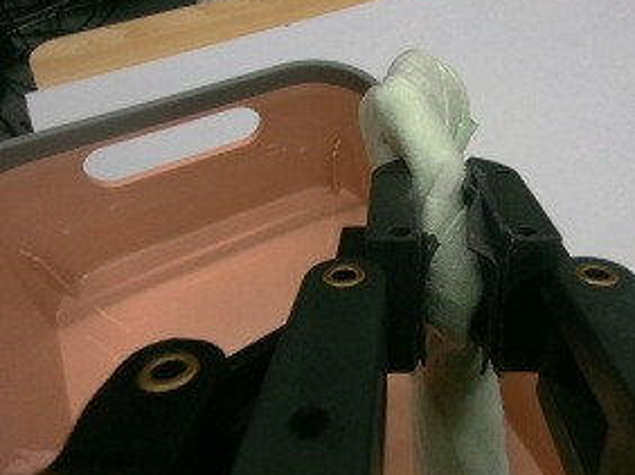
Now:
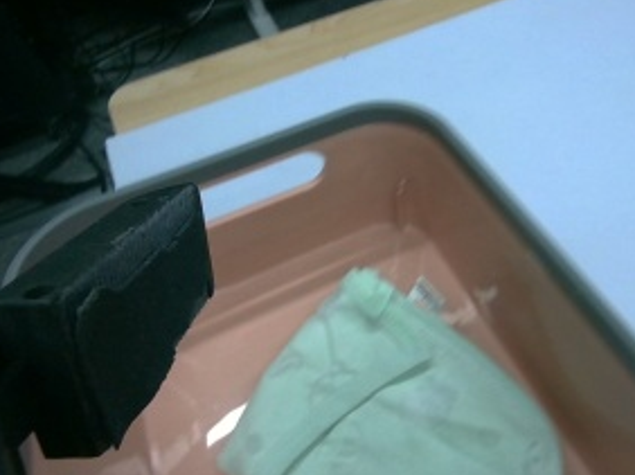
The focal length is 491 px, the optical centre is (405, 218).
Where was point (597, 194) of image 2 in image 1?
[525, 166]
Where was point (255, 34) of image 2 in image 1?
[194, 1]
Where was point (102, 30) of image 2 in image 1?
out of view
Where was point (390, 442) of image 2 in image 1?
hidden
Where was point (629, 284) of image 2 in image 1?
hidden
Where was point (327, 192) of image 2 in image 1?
[263, 150]
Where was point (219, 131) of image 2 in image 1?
[152, 92]
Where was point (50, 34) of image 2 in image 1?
out of view
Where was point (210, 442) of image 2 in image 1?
hidden
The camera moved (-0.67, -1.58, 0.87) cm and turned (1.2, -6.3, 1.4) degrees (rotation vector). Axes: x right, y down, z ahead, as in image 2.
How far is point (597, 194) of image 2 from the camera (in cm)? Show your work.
Same point in image 1: (525, 166)
Lens distortion: small
Without the rotation = (525, 166) rotated by (-1.2, 6.3, -1.4) degrees = (582, 171)
Parallax in y = 171 − 194 = -23 px
Pixels from centre = 171 − 218 = -47 px
Depth = (focal length × move down − pixels from centre × move ahead) / parallax = (491 × (-1.58) − (-47) × 0.87) / (-23) = (-775.78 − (-40.89)) / (-23) = -734.89 / (-23) = 32.0 cm
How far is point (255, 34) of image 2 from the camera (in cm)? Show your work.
Same point in image 1: (194, 1)
Lens distortion: small
Without the rotation = (194, 1) rotated by (-1.2, 6.3, -1.4) degrees = (252, 26)
Parallax in y = 26 − 34 = -8 px, too small to triangulate
Estimated depth ≈ 173.5 cm
